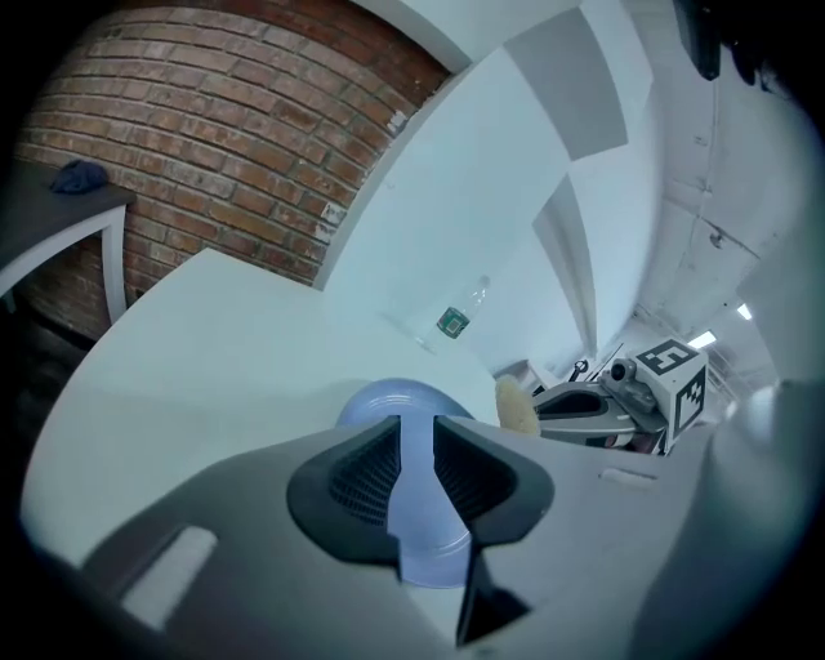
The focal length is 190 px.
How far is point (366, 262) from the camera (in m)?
0.41
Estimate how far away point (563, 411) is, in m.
0.17
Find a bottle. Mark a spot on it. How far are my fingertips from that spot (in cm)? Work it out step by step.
Where the fingertips would meet: at (428, 414), depth: about 11.0 cm
Bottle: at (456, 317), depth: about 44.5 cm
Forward = object depth - fingertip depth = 44.5 - 11.0 = 33.5 cm
Right of the fingertips: about 8.9 cm
Down from the fingertips: about -7.0 cm
Distance = sqrt(forward^2 + right^2 + down^2) = sqrt(33.5^2 + 8.9^2 + (-7.0)^2) = 35.4 cm
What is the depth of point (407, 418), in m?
0.26
